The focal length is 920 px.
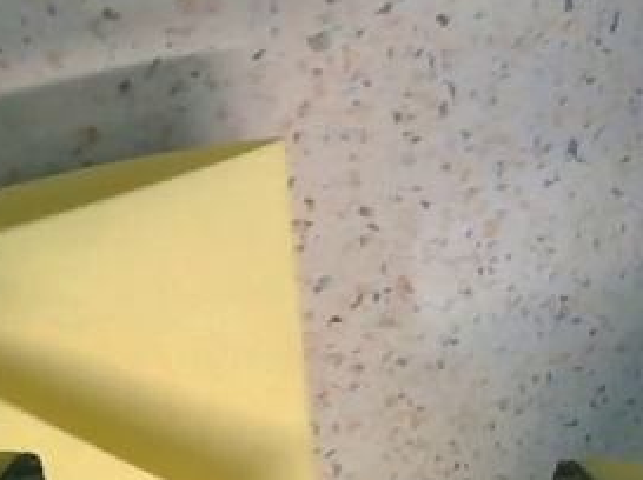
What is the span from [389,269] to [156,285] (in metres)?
0.055

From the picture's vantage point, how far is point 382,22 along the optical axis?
157 mm

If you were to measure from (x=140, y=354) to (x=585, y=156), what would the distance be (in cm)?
11.1

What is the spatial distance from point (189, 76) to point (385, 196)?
4.7cm

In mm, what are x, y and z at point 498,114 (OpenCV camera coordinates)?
(35, -25, 181)

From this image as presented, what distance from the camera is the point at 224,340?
0.476ft

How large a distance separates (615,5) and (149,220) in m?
0.117

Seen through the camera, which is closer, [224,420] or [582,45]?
[224,420]

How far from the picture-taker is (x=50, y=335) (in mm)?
127

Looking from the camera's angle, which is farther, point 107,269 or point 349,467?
point 349,467

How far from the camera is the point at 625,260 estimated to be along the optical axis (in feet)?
0.721

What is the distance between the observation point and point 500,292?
19.6cm

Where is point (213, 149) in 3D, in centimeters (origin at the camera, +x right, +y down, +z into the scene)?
(-1.7, -1.4, 14.0)

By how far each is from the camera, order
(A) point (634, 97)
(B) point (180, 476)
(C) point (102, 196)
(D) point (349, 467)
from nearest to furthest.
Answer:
(C) point (102, 196)
(B) point (180, 476)
(D) point (349, 467)
(A) point (634, 97)

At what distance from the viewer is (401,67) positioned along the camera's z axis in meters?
0.163

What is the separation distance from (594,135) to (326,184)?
0.073 metres

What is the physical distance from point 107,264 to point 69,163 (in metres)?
0.016

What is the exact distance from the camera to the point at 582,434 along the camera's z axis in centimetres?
22.8

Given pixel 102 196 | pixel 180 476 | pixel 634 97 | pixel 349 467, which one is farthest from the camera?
pixel 634 97

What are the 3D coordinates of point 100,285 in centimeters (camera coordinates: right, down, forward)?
(-3.1, 0.6, 12.9)

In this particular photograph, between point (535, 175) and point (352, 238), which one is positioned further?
point (535, 175)

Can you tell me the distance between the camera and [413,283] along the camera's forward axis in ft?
0.589

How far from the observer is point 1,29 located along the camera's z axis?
119 mm
